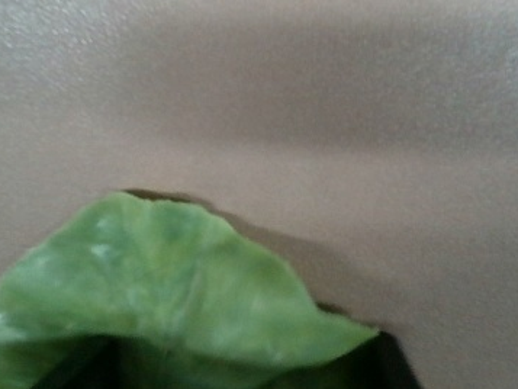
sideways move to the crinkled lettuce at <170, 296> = 13 mm left
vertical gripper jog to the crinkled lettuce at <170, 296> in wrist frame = 34 mm up
